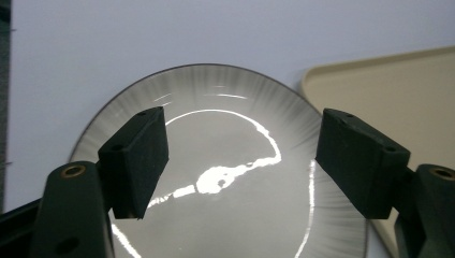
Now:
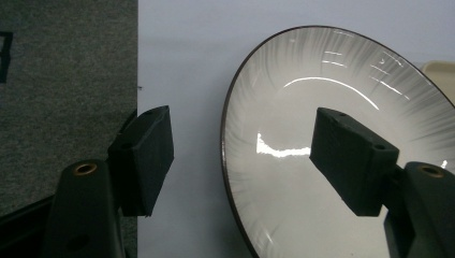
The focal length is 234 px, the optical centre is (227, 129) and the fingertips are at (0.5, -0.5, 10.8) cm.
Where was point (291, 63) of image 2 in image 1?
[161, 104]
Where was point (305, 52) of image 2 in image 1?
[173, 91]
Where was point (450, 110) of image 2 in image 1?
[315, 115]
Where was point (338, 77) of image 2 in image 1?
[215, 106]
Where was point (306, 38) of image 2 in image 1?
[167, 79]
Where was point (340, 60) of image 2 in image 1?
[212, 91]
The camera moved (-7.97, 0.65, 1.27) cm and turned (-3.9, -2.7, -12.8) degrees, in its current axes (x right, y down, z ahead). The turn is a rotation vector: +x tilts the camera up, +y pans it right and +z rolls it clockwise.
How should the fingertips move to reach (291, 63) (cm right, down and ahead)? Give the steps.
Same point in image 1: (161, 104)
Lens distortion: small
With the camera's turn undone = (161, 104) rotated by (3.9, 2.7, 12.8) degrees = (181, 75)
Parallax in x = 181 - 291 = -110 px
Pixels from centre = 181 - 227 = -46 px
Depth = (focal length * move right - pixels from centre * move ahead) / parallax = (234 * (-7.97) - (-46) * 1.27) / (-110) = (-1864.98 - (-58.42)) / (-110) = -1806.56 / (-110) = 16.4 cm
Right of the camera = (x - centre x) * depth / focal length = (291 - 227) * 16.4 / 234 = 4.5 cm
Down from the camera = (y - centre y) * depth / focal length = (63 - 129) * 16.4 / 234 = -4.6 cm
Offset = (right, down, depth) - fingertips = (4.5, -4.6, 16.4) - (0.5, -0.5, 10.8) = (4.0, -4.1, 5.6) cm
If I closed now, would that point be between the fingertips? no
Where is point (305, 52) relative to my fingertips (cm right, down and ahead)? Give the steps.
Same point in image 1: (173, 91)
Lens distortion: small
With the camera's turn undone = (173, 91) rotated by (3.9, 2.7, 12.8) degrees = (195, 65)
Parallax in x = 195 - 305 = -110 px
Pixels from centre = 195 - 227 = -32 px
Depth = (focal length * move right - pixels from centre * move ahead) / parallax = (234 * (-7.97) - (-32) * 1.27) / (-110) = (-1864.98 - (-40.64)) / (-110) = -1824.34 / (-110) = 16.6 cm
Right of the camera = (x - centre x) * depth / focal length = (305 - 227) * 16.6 / 234 = 5.5 cm
Down from the camera = (y - centre y) * depth / focal length = (52 - 129) * 16.6 / 234 = -5.5 cm
Offset = (right, down, depth) - fingertips = (5.5, -5.5, 16.6) - (0.5, -0.5, 10.8) = (5.0, -5.0, 5.8) cm
If I closed now, would that point be between the fingertips? no
